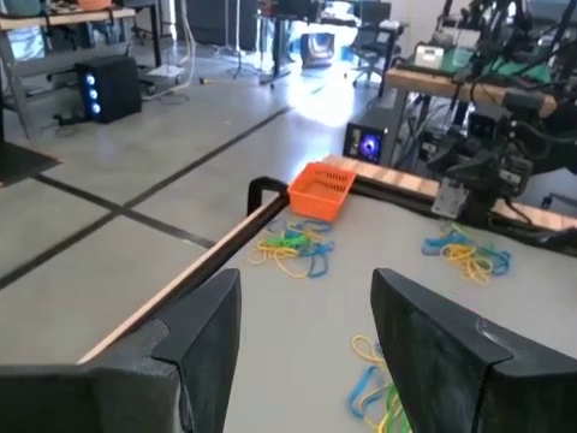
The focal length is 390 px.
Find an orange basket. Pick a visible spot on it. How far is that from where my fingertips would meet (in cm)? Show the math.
Where the fingertips would meet: pixel (306, 288), depth ~ 11.0 cm
Orange basket: pixel (327, 185), depth ~ 88.3 cm
Ahead = object depth - fingertip depth = 88.3 - 11.0 = 77.3 cm
Right of the fingertips ~ 11.9 cm
Down from the fingertips ~ -9.7 cm
Total distance = sqrt(ahead**2 + right**2 + down**2) = sqrt(77.3**2 + 11.9**2 + (-9.7)**2) = 78.8 cm
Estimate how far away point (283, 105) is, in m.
3.851
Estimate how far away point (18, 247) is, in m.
1.899
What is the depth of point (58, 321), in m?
1.535
